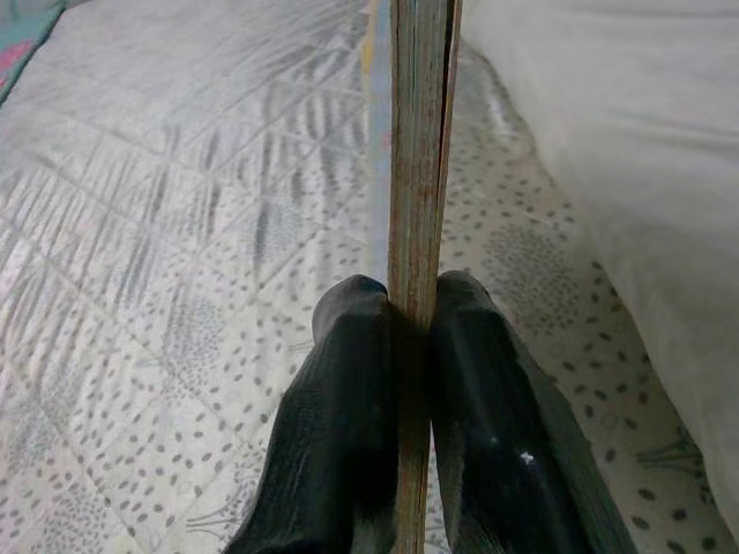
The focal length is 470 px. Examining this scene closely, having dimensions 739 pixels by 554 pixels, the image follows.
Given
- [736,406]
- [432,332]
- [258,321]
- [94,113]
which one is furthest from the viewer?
[94,113]

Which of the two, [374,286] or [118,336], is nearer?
[374,286]

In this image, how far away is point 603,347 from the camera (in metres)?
0.33

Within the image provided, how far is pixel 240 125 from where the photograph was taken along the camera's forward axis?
0.64m

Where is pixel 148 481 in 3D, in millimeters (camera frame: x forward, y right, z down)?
(365, -172, 163)

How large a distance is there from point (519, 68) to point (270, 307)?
0.30 metres

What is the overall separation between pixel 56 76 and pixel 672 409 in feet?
3.85

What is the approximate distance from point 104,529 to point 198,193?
1.196 feet

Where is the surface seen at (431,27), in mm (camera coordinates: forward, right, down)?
(68, 9, -36)

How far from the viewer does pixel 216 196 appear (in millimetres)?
557

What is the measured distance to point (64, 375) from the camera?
18.03 inches

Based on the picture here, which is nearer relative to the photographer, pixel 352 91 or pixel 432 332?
pixel 432 332

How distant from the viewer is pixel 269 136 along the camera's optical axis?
23.72 inches

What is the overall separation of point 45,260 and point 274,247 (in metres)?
0.33

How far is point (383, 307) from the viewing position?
3.07 inches

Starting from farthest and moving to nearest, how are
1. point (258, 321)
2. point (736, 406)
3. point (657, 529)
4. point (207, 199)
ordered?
point (207, 199) > point (258, 321) > point (657, 529) > point (736, 406)

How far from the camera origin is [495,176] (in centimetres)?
45.7

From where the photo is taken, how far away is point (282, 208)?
0.51 meters

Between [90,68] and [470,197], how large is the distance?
87.6 cm

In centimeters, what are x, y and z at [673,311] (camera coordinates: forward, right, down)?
(23.9, 15.7, 2.0)

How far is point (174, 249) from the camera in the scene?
0.52 meters

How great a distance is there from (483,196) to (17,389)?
495 mm

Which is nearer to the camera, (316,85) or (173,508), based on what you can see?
(173,508)
